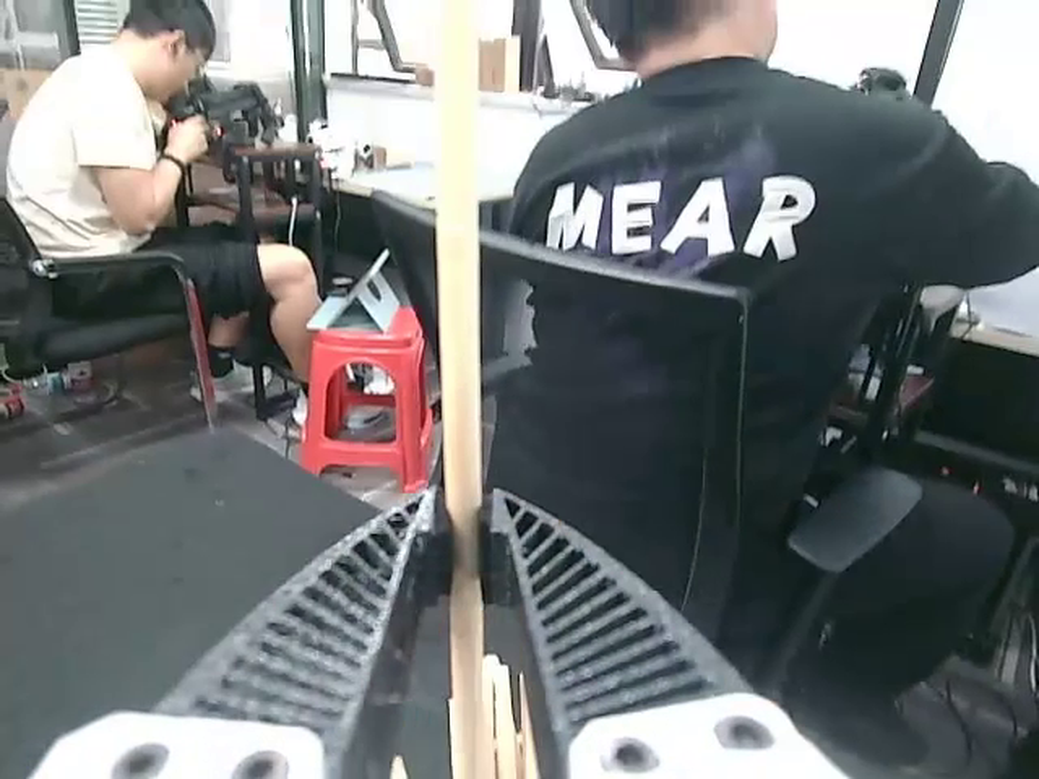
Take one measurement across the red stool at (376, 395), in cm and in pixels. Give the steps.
Actual size ≈ 28.1 cm
Endpoints: (311, 389), (426, 401)
Size in the image = √((426 − 311)² + (401 − 389)²) = 116 px
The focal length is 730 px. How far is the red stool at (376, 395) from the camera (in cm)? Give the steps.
Depth = focal length × actual size ÷ size in the image = 730 × 28.1 ÷ 116 = 176.8 cm
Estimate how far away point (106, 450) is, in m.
1.769
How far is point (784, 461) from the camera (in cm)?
71.7
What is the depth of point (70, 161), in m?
1.501
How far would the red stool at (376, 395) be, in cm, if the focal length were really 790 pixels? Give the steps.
Depth = focal length × actual size ÷ size in the image = 790 × 28.1 ÷ 116 = 191.4 cm
